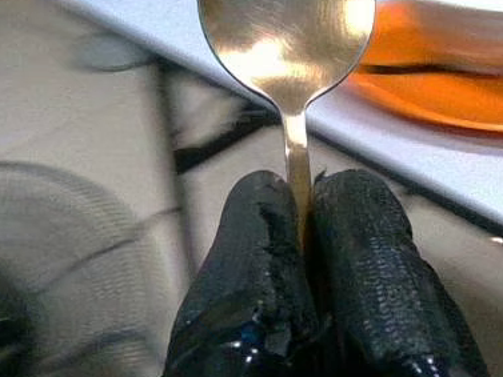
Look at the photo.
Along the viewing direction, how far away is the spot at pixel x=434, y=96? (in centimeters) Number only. 32.4
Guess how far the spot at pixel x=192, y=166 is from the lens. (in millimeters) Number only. 642
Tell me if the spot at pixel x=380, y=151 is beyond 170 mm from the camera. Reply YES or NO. YES
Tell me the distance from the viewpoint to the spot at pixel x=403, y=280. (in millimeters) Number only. 65
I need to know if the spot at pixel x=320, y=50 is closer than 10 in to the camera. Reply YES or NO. YES
